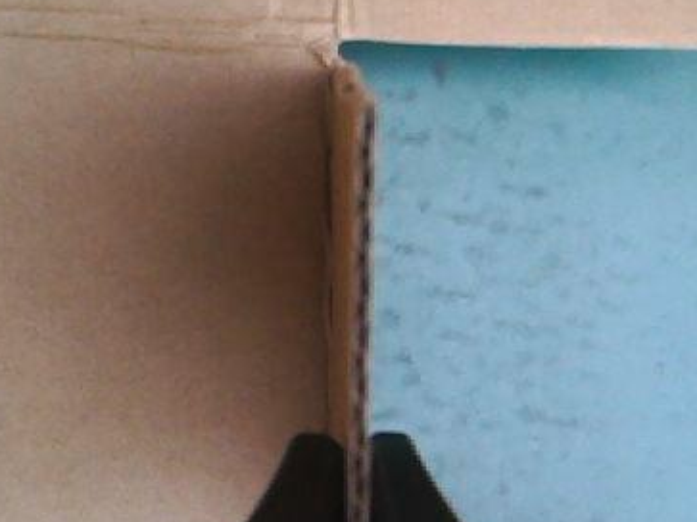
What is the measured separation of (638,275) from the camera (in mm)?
212

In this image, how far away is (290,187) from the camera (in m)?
0.18

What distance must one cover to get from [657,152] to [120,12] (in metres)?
0.12

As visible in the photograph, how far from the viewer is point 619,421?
216mm

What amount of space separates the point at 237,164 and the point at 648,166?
0.09 m

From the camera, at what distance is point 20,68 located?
0.16m

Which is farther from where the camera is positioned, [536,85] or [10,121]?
[536,85]

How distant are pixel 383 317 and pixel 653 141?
0.07 meters

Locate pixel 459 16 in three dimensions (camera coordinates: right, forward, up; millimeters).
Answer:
(22, 186, 48)

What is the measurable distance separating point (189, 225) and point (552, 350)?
0.09 meters

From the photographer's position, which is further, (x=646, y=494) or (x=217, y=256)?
(x=646, y=494)

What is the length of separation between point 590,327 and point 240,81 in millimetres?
95

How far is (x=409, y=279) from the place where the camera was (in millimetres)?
197

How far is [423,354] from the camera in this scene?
7.88 inches

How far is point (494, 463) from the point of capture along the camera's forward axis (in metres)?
0.21

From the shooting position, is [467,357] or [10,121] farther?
[467,357]

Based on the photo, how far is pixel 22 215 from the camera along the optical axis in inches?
6.61

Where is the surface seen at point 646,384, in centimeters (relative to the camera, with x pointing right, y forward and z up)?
(6.7, 21.7, -2.8)

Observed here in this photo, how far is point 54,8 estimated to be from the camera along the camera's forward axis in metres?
0.16

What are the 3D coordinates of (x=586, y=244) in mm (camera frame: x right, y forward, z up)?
(52, 208, 4)

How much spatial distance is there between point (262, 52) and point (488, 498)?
0.352ft
